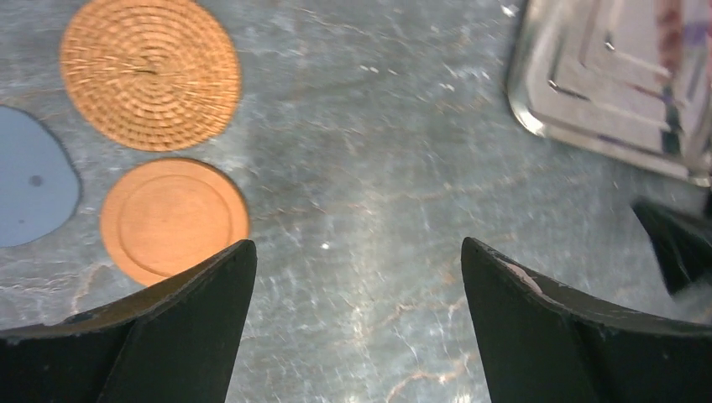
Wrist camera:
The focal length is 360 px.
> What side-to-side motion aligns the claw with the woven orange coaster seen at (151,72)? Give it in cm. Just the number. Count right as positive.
-12.6
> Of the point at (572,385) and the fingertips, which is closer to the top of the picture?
The fingertips
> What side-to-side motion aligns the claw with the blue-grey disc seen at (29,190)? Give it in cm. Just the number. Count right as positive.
-19.9
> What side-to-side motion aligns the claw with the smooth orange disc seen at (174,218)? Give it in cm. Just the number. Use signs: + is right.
-12.1
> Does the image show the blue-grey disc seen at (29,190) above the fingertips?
Yes
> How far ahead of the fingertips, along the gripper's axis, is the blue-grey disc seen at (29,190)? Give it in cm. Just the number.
6.6
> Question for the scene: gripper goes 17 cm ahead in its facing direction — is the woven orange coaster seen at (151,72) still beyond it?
No
